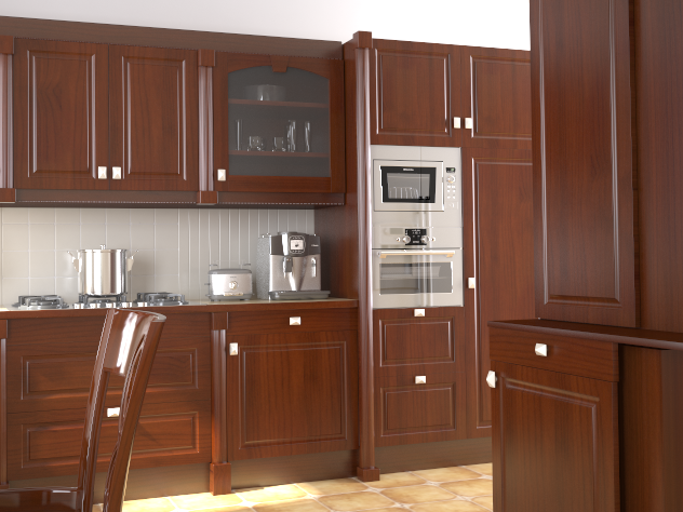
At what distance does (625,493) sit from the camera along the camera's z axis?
8.37 ft

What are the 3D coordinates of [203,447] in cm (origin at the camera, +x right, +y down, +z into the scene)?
(-59, 82, 412)

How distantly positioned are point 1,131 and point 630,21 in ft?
8.33

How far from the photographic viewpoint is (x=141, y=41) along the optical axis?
4.16 meters

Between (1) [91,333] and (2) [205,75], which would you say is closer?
(1) [91,333]

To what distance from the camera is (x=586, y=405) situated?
2603mm

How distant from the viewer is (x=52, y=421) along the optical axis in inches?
153

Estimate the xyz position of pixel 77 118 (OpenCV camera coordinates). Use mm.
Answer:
(-1123, -586, 4044)

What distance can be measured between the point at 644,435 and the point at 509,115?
2.50 metres

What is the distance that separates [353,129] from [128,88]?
40.6 inches

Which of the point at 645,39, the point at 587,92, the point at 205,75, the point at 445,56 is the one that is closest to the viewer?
the point at 645,39

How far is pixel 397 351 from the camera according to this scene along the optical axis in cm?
446

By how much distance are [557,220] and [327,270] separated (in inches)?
75.1

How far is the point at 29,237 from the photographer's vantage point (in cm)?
441

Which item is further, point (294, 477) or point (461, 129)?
point (461, 129)

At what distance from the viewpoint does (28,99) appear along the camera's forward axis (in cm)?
397

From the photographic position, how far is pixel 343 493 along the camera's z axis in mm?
4107

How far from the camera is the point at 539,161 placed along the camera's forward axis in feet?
10.1

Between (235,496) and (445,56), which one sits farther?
(445,56)

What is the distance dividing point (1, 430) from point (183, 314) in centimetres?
85

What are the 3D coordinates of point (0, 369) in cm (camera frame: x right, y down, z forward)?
(-135, 45, 379)

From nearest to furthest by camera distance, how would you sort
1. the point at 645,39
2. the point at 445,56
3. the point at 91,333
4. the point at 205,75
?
the point at 645,39
the point at 91,333
the point at 205,75
the point at 445,56

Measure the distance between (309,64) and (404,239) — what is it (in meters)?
0.93
